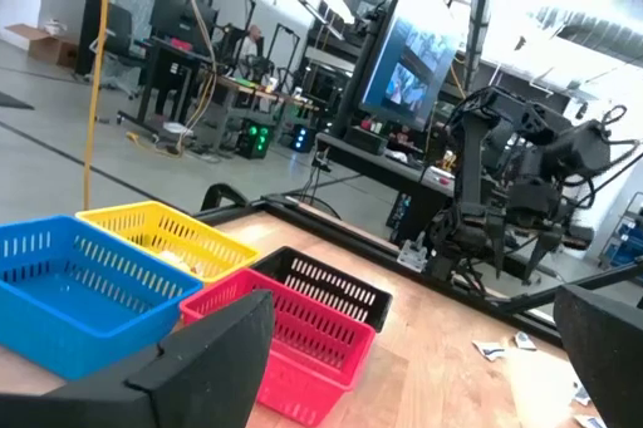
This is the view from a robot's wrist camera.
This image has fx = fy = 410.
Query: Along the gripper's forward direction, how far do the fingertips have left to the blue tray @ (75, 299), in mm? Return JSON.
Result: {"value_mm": 212}
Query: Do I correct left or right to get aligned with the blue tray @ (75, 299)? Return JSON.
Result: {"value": "left"}
